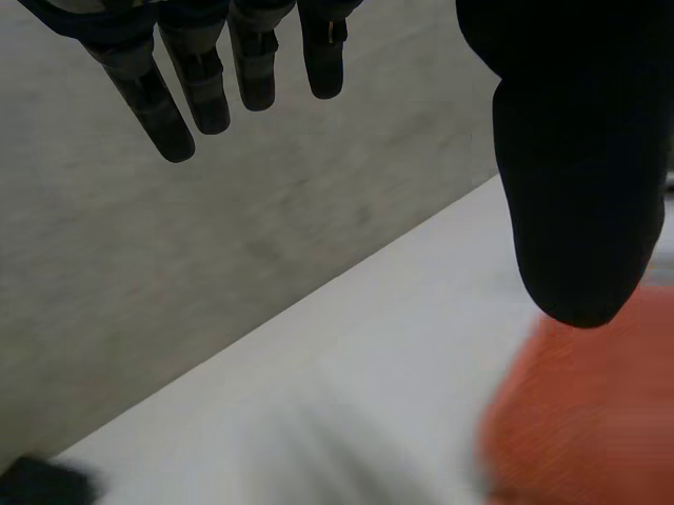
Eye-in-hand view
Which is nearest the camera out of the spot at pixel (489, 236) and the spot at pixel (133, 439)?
the spot at pixel (133, 439)
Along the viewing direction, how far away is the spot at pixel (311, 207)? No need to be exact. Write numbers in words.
sixty-six centimetres
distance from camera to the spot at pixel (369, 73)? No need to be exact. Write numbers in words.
sixty-eight centimetres
